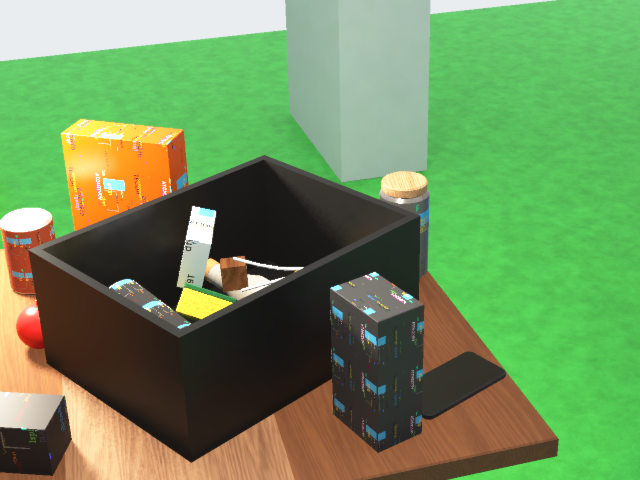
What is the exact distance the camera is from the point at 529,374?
3.08 m

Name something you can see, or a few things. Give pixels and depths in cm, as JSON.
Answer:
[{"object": "box", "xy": [197, 247], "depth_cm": 142.1}, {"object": "can", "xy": [22, 238], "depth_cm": 160.2}]

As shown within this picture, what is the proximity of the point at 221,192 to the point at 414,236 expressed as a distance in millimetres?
300

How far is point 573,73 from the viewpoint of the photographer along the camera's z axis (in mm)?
5233

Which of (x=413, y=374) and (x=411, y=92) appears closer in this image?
(x=413, y=374)

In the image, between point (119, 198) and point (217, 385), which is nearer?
point (217, 385)

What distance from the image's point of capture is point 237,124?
15.655 ft

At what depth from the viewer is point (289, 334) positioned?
135.0cm

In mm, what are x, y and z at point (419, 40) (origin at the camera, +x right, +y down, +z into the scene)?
(357, -716, 4049)

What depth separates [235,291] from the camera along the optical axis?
151.7 centimetres

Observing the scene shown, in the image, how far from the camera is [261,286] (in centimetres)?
144.1

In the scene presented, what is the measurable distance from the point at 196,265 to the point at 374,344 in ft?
0.99

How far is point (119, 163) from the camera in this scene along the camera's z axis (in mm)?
1650

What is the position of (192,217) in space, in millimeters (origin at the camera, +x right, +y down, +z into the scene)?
(-166, -29, 1470)

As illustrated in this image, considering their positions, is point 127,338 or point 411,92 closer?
point 127,338

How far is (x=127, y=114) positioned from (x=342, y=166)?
47.32 inches

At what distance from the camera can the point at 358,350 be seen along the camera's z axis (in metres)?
1.27

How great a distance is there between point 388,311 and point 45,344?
49.3 centimetres
